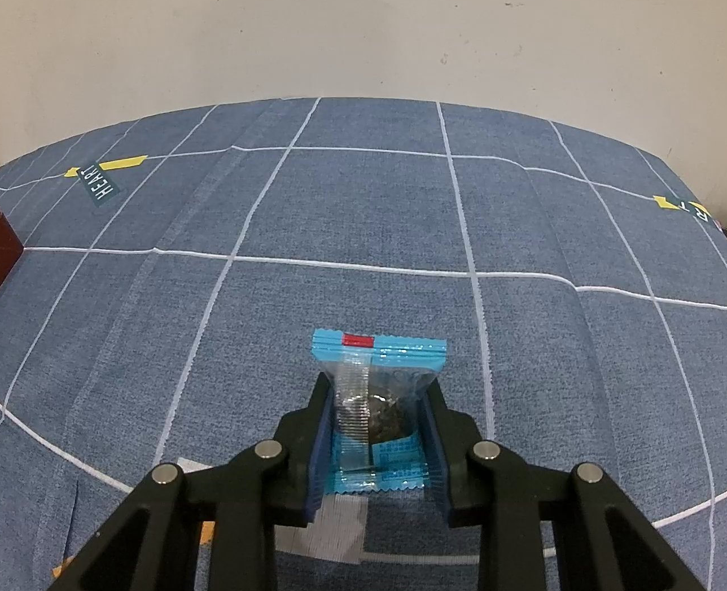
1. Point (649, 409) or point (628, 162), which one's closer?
point (649, 409)
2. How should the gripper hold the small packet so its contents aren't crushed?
Gently, with light pressure
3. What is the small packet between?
The two black gripper fingers
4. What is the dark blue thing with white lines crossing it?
A cloth covering
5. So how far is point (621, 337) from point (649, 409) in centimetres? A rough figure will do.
4 centimetres
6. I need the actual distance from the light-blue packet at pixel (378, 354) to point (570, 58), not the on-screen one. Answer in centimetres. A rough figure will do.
37 centimetres
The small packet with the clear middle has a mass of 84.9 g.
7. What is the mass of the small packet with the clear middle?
The small packet has a mass of 84.9 g.
